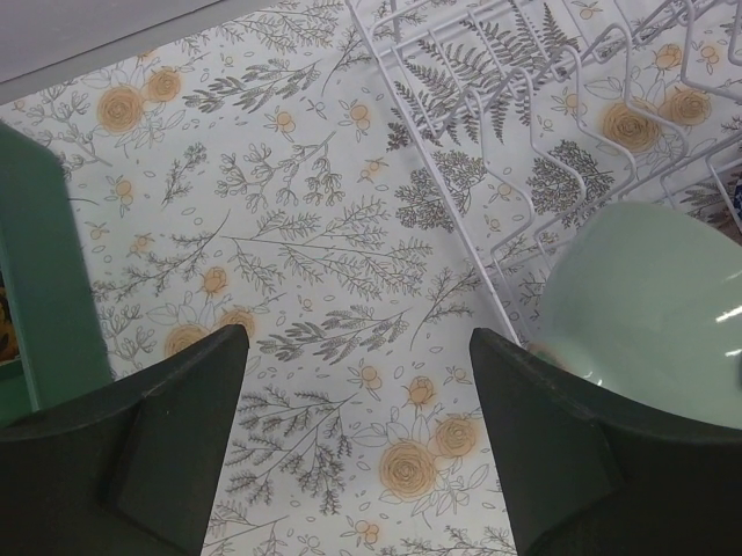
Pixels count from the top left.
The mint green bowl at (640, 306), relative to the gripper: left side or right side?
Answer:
Pretty sure it's right.
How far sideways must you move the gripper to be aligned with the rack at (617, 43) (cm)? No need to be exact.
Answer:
It's 18cm right.
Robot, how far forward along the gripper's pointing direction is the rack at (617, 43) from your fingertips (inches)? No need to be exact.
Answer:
About 10in.
